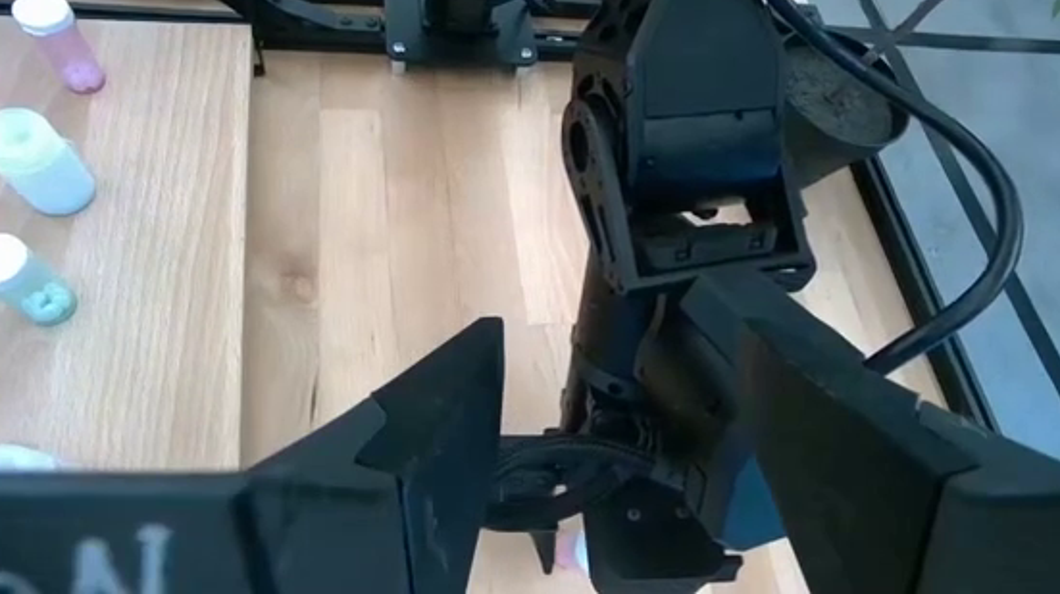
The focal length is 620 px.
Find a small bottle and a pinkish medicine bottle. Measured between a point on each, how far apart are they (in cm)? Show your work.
Small bottle: at (27, 152), depth ≈ 31.7 cm
Pinkish medicine bottle: at (45, 18), depth ≈ 35.1 cm
Difference across the image ≈ 8.5 cm
Depth difference = 35.1 − 31.7 = 3.4 cm
Total distance = √(difference across the image² + depth difference²) = √(8.5² + 3.4²) = 9.2 cm
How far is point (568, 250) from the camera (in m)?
0.486
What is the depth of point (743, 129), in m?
0.213
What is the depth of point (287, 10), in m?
0.476
